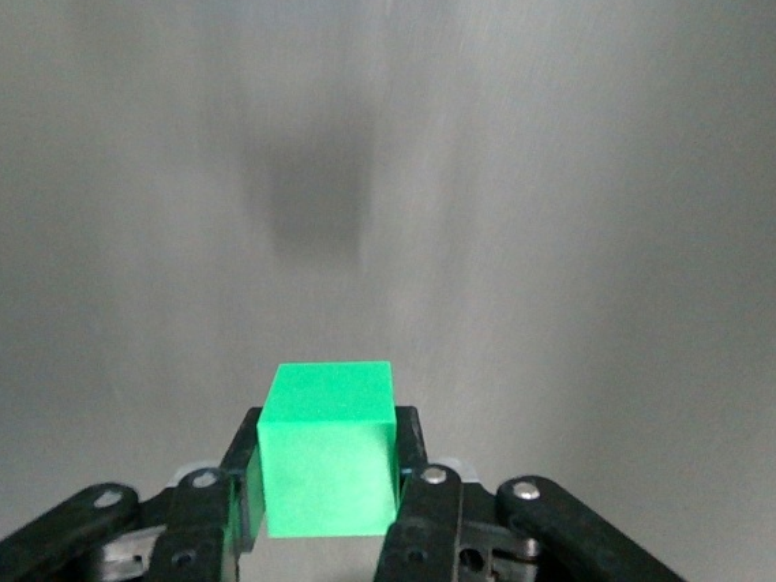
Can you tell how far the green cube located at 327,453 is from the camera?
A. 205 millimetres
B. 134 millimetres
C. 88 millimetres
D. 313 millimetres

B

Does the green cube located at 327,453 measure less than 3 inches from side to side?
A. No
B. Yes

B

